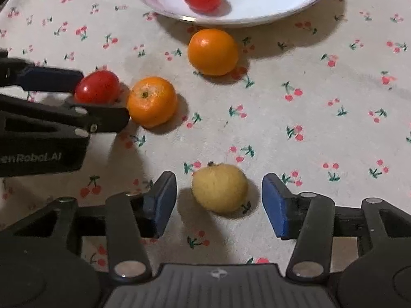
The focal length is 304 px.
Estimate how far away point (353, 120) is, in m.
0.191
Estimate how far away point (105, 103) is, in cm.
20.3
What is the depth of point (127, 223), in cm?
7.7
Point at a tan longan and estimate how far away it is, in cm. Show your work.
Pixel: (220, 190)
Edge pixels: (191, 189), (249, 189)
Span in the image = 249 - 191 = 58 px
Actual span ≈ 2.8 cm
Depth = focal length * actual span / span in the image = 304 * 2.8 / 58 = 14.7 cm
